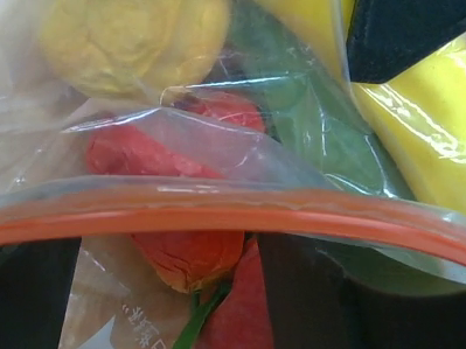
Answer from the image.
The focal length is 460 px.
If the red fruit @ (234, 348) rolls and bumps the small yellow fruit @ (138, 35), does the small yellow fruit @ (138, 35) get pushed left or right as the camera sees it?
left
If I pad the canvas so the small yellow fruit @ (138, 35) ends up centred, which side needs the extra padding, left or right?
left
